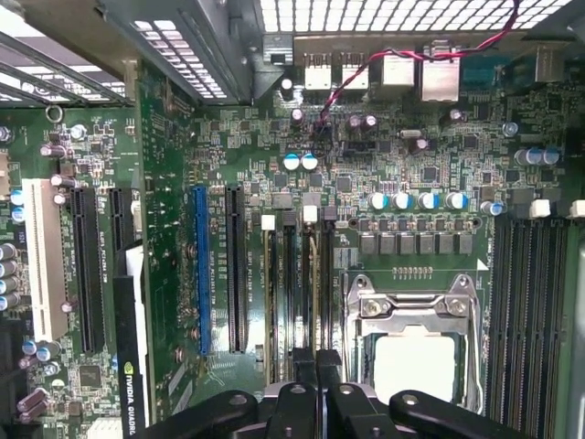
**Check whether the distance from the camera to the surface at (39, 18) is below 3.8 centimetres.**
no

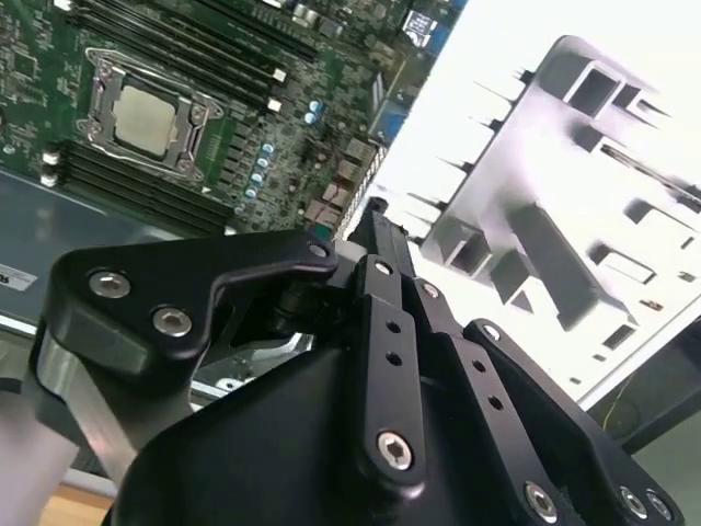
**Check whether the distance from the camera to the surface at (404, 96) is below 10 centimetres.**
no

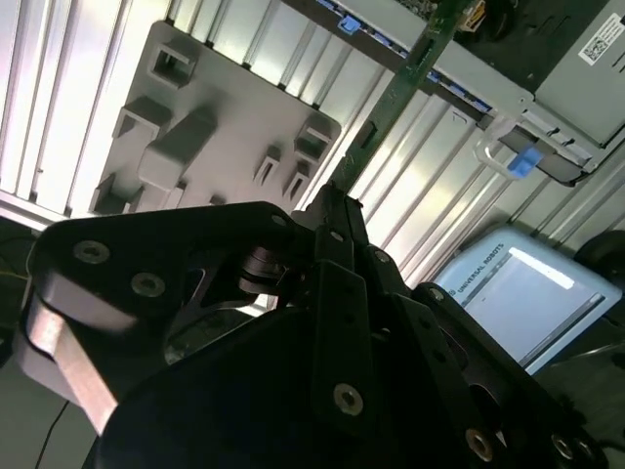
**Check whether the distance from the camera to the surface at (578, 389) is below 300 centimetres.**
yes

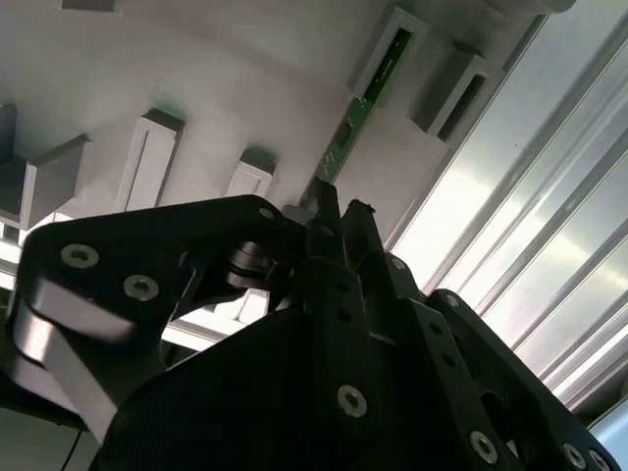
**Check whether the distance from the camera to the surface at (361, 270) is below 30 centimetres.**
yes

